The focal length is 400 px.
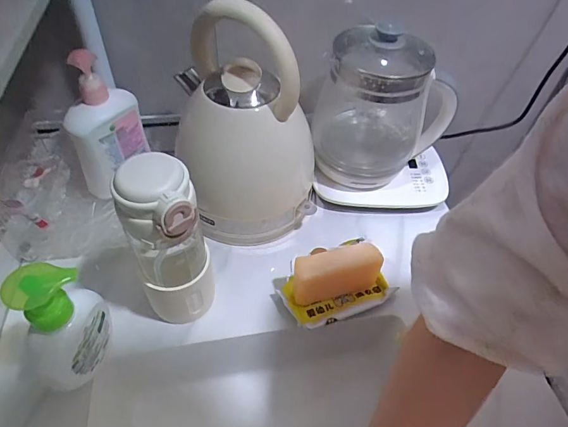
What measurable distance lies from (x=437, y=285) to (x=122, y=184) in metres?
0.250

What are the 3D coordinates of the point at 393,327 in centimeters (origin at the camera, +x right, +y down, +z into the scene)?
(13.4, 13.9, 49.6)

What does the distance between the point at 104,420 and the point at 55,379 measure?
0.125 metres

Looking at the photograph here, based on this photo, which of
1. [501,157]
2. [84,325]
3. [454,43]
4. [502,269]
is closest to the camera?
[502,269]

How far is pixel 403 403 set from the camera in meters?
0.324

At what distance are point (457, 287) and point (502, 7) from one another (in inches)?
18.38

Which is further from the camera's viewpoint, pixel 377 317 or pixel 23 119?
pixel 23 119

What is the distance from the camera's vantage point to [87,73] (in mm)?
461

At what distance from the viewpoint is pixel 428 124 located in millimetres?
577

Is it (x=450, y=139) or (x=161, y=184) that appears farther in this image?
(x=450, y=139)

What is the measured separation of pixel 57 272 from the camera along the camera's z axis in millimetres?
337

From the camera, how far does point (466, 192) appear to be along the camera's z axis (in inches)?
35.87

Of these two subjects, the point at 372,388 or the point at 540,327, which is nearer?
the point at 540,327

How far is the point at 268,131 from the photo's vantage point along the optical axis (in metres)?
0.478

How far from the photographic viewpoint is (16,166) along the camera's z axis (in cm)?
50.4

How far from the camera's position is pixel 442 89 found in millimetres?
542

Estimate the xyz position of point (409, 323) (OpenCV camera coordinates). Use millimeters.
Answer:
(147, 128, 474)

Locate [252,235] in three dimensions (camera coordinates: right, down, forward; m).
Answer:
(-0.041, 0.030, 0.536)

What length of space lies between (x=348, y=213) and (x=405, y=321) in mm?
183

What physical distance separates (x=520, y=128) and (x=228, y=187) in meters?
0.602

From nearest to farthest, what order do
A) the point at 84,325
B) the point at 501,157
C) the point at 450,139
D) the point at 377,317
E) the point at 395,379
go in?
the point at 395,379, the point at 84,325, the point at 377,317, the point at 450,139, the point at 501,157

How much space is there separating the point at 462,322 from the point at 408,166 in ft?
1.332

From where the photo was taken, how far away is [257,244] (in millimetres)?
548
